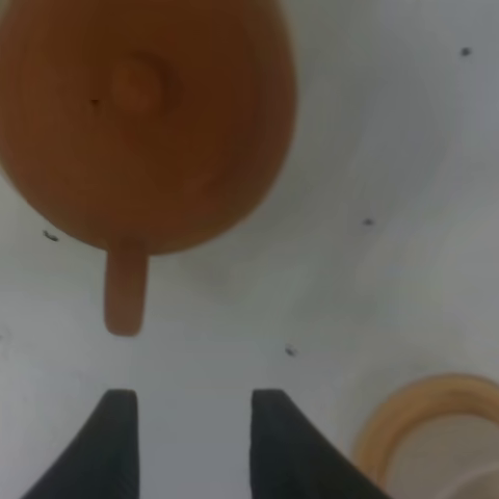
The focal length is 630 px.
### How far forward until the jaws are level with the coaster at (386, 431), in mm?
The coaster at (386, 431): 99 mm.

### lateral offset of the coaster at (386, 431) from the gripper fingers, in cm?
That's 7.7 cm to the right.

